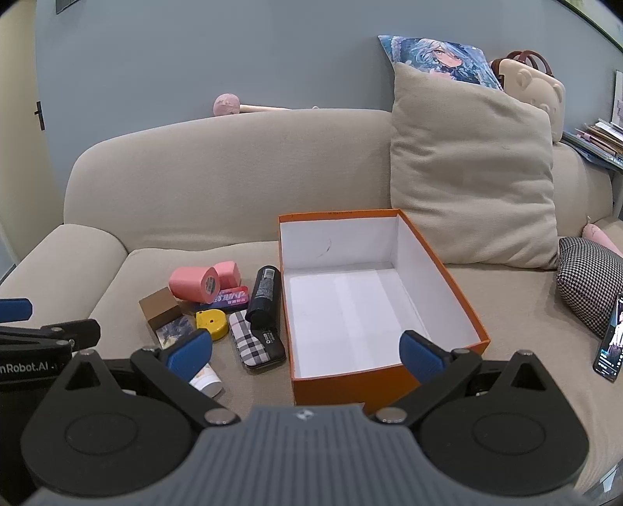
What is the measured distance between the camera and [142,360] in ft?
0.24

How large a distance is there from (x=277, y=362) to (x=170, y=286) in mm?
215

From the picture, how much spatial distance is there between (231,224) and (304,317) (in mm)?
315

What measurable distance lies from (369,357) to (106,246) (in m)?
0.66

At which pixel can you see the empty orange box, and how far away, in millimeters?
(441,271), 363 millimeters

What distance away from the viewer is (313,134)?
59.9cm

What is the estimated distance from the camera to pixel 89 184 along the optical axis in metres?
0.60

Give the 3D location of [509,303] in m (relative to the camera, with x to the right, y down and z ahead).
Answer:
(0.357, 0.069, 0.433)

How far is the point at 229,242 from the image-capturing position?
650 mm

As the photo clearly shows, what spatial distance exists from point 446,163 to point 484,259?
0.20 m

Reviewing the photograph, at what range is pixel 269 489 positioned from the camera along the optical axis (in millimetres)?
36

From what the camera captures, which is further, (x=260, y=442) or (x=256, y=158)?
(x=256, y=158)

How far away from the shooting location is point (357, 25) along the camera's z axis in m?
0.58

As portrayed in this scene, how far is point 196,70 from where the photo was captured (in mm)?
641

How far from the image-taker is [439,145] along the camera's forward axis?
485 mm

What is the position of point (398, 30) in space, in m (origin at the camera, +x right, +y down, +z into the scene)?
(0.238, -0.646, 0.578)

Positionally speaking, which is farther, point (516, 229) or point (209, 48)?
point (209, 48)

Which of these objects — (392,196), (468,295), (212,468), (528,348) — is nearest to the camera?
(212,468)
